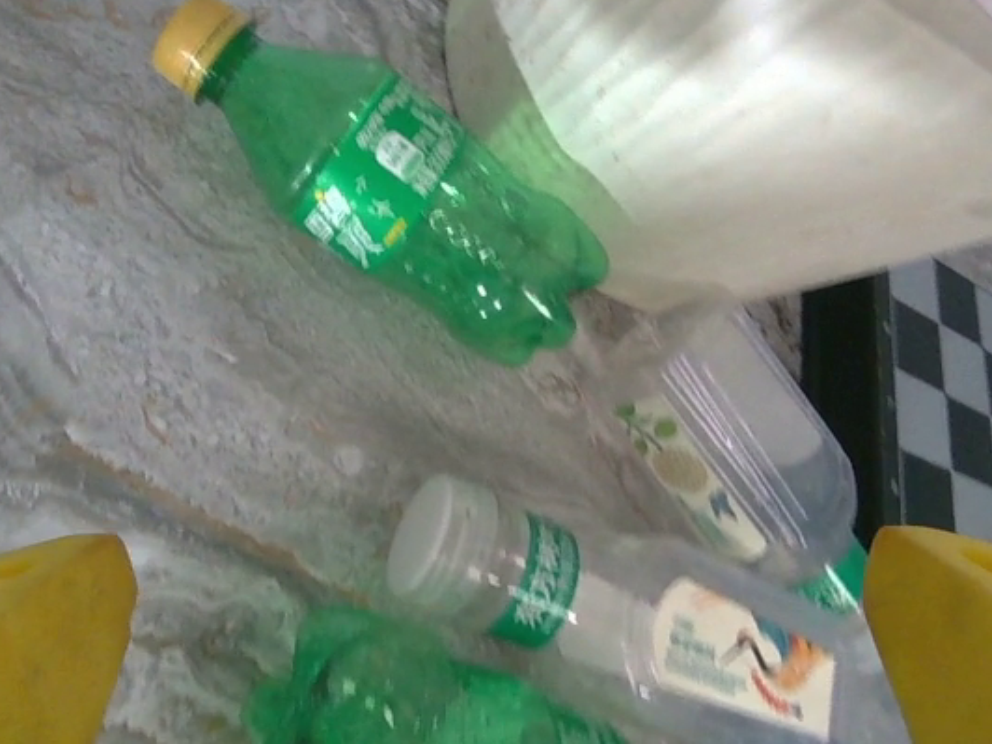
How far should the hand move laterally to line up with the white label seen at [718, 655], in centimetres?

Right: 7 centimetres

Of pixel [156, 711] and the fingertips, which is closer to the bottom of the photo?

Pixel [156, 711]

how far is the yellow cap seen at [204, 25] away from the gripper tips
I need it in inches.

8 inches

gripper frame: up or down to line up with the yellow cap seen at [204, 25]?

Up

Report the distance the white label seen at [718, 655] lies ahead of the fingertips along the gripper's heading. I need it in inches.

3 inches

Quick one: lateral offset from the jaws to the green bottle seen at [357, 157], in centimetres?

Left: 4 centimetres

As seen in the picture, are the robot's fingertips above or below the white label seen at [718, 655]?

Above

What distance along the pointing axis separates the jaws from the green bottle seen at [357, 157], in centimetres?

14 centimetres

